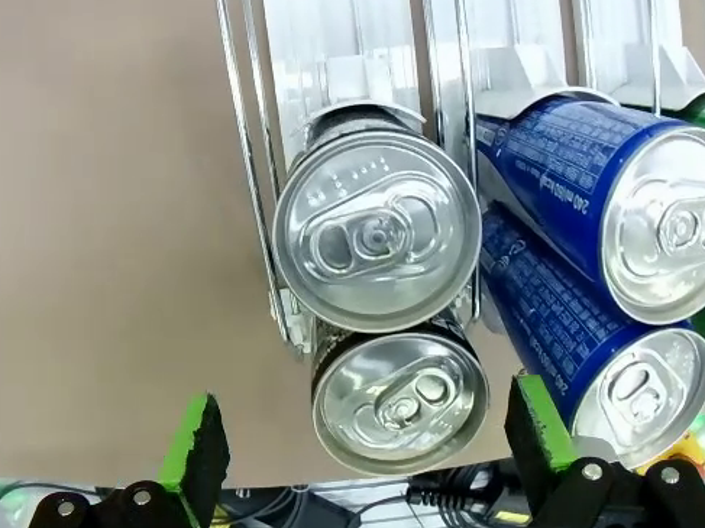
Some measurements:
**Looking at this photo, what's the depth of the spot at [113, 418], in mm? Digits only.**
297

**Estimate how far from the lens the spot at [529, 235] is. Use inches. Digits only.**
8

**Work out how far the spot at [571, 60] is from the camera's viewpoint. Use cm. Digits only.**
23

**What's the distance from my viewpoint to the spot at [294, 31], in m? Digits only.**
0.22

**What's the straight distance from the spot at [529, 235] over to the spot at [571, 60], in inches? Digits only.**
4

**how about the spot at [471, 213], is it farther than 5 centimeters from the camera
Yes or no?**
Yes

